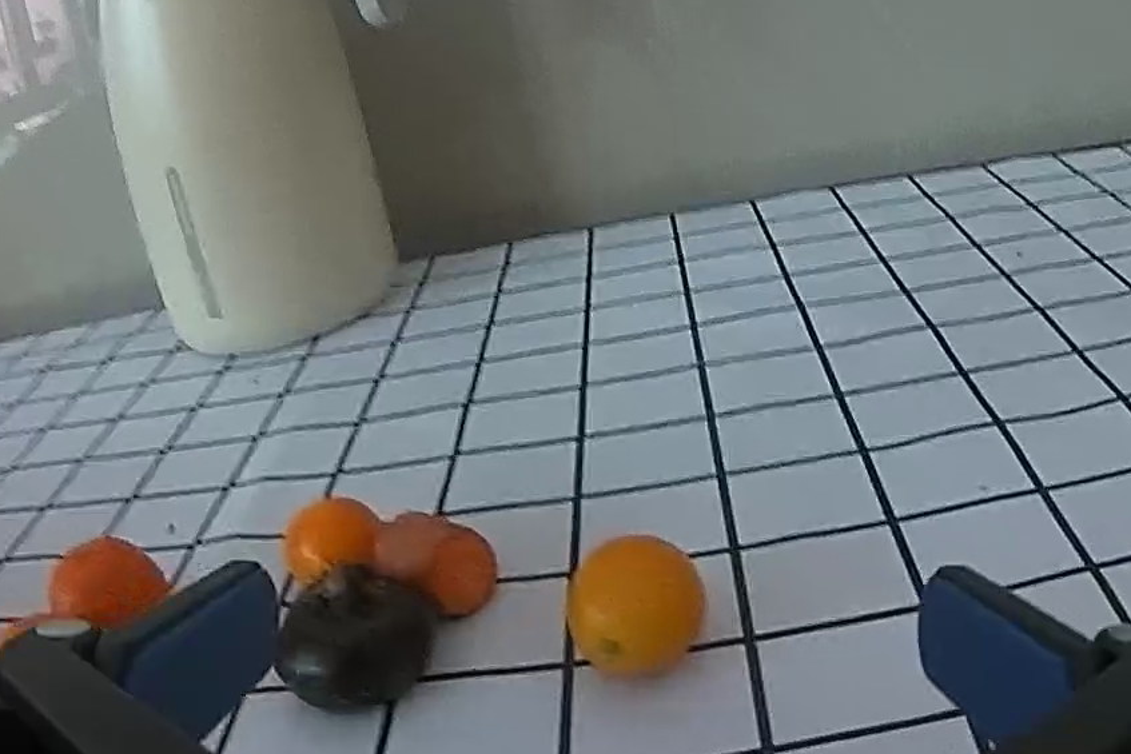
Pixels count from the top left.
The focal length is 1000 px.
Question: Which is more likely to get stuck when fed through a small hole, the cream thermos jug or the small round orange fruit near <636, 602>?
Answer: the cream thermos jug

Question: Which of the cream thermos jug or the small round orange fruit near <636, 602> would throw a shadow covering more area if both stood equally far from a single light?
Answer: the cream thermos jug

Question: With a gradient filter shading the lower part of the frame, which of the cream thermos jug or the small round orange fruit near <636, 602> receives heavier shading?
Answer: the small round orange fruit

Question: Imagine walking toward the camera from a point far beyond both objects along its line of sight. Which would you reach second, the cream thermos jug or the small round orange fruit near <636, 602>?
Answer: the small round orange fruit

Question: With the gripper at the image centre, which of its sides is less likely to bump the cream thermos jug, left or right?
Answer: right

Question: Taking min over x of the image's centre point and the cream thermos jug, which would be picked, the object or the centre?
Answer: the object

